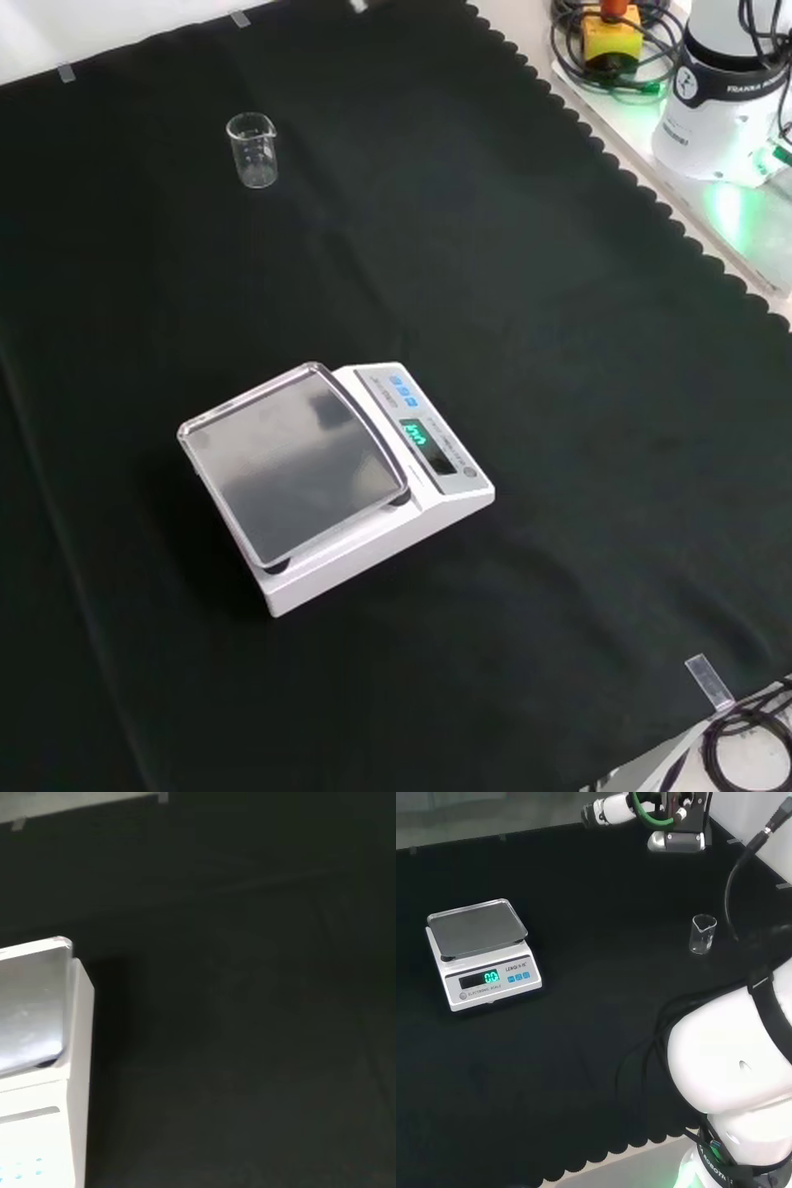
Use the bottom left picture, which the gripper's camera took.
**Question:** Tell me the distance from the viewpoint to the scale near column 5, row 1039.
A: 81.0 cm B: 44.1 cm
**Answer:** B

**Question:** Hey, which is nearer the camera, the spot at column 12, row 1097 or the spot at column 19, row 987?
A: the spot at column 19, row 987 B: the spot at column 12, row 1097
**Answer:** B

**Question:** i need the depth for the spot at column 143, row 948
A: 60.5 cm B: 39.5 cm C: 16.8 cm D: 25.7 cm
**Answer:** A

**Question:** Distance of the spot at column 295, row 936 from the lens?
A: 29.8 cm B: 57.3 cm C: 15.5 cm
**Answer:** B

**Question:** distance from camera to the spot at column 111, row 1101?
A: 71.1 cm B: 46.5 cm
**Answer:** B

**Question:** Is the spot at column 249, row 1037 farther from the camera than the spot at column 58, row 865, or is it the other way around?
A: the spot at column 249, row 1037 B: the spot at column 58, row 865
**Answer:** B

